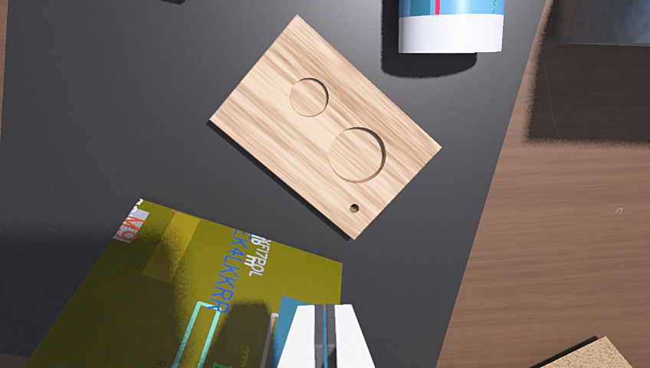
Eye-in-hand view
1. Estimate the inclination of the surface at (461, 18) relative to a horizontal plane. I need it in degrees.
5
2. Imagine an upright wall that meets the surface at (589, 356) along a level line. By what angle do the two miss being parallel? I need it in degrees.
17
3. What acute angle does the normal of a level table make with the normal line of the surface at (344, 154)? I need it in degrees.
0
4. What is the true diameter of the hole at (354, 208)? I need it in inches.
0.2
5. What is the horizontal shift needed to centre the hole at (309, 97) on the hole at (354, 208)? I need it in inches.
2.4
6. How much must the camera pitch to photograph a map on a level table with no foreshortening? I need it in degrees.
15
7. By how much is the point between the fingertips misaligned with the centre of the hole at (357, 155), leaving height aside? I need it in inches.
1.0
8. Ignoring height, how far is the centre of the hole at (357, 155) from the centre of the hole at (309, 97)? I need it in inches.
1.5
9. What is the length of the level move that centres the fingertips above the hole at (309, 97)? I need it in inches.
1.8
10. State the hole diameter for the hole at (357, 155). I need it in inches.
1.1
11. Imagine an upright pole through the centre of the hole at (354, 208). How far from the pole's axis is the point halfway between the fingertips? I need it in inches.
0.9
